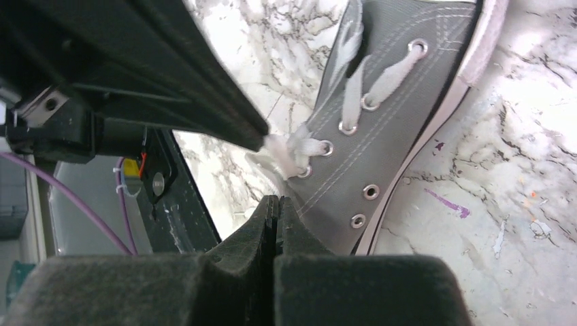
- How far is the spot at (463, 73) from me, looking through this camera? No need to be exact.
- The spot at (463, 73) sits about 0.14 m away.
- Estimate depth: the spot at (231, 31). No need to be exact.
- 0.31 m from the camera.
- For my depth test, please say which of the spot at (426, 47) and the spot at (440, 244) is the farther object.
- The spot at (440, 244) is farther.
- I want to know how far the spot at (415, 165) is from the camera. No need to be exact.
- About 0.18 m.
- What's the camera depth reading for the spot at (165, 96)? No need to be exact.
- The camera is 0.12 m from the spot at (165, 96).
